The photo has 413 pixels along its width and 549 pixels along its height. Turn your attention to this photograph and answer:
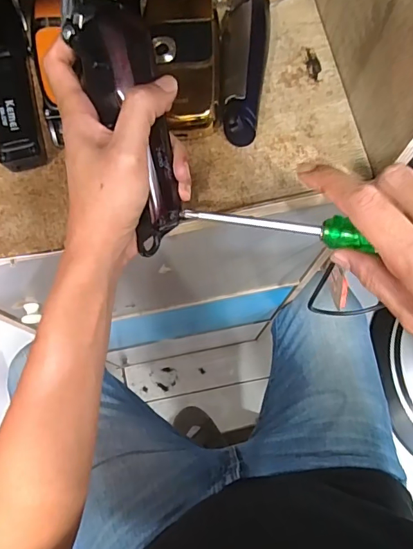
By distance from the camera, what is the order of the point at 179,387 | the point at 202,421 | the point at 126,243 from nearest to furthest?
the point at 126,243, the point at 202,421, the point at 179,387

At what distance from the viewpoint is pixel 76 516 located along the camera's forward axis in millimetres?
341

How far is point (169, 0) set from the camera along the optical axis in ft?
1.407

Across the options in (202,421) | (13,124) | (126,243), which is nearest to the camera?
(126,243)

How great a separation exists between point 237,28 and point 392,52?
12.7 centimetres

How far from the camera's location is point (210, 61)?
36.4cm

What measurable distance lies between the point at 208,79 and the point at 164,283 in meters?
0.304

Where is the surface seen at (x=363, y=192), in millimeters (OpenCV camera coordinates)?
(82, -42, 240)

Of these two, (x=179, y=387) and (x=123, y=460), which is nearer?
(x=123, y=460)

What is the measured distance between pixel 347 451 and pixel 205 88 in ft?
1.564

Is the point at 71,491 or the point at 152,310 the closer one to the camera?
the point at 71,491

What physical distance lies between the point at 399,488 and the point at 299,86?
20.13 inches

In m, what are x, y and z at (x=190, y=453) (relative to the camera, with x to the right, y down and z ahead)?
(-0.022, 0.244, 0.599)

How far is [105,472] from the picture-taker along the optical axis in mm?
559

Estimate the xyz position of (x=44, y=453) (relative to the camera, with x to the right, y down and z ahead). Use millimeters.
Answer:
(-116, 129, 310)

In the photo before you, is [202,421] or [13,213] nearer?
[13,213]

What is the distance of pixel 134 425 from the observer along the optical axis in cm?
62.3

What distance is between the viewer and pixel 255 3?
0.374 metres

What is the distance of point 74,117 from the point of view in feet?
0.968

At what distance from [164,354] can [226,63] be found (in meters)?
0.920

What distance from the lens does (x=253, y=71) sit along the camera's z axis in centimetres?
36.6

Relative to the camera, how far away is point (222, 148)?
38.4cm

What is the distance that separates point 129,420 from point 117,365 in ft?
1.714
